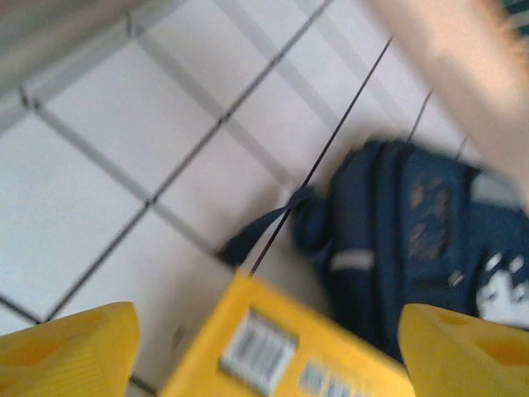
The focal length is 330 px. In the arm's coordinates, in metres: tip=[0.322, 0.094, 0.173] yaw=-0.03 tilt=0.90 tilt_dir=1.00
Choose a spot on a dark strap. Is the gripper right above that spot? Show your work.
Dark strap: pixel (260, 231)
Where the gripper would land: (139, 302)
Error right in the image ≈ 0.087 m
Error up in the image ≈ 0.056 m
Image right, in the arm's axes = (cos(yaw), sin(yaw)) = (cos(-0.03), sin(-0.03)) = (1.000, -0.030)
Image up, in the arm's axes = (-sin(yaw), cos(yaw)) = (0.030, 1.000)
Move = error right × image right + error up × image up = 0.087 × (1.000, -0.030) + 0.056 × (0.030, 1.000) = (0.089, 0.053) m
Goal = tip + move = (0.322, 0.094) + (0.089, 0.053) = (0.411, 0.147) m
Distance to move = √(0.089² + 0.053²) = 0.104 m
Lined up (within 0.02 m)? 0.104 ≥ 0.02, so no
